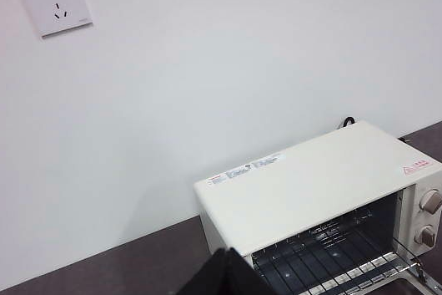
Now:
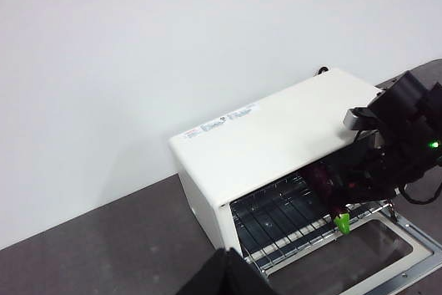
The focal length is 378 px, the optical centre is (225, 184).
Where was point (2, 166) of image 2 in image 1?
[30, 201]
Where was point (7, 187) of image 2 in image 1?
[34, 222]
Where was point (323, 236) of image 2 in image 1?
[346, 293]
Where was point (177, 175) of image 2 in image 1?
[198, 218]
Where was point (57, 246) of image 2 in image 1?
[75, 283]
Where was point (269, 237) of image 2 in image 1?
[290, 290]
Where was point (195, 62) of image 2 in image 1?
[223, 109]
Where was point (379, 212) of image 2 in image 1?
[407, 271]
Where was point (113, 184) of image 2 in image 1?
[135, 223]
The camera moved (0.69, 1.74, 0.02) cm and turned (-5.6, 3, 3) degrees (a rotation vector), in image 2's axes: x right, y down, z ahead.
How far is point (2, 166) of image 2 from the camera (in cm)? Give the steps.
Same point in image 1: (30, 201)
Lens distortion: small
Corrected for the turn = (30, 201) rotated by (5.6, -3, -3) degrees = (5, 175)
Parallax in y = 175 - 166 = 9 px, too small to triangulate
Depth by eye ≈ 75.7 cm
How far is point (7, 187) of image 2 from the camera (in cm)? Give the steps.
Same point in image 1: (34, 222)
Lens distortion: small
Corrected for the turn = (34, 222) rotated by (5.6, -3, -3) degrees = (11, 196)
Parallax in y = 196 - 187 = 9 px, too small to triangulate
Depth by eye ≈ 78.6 cm
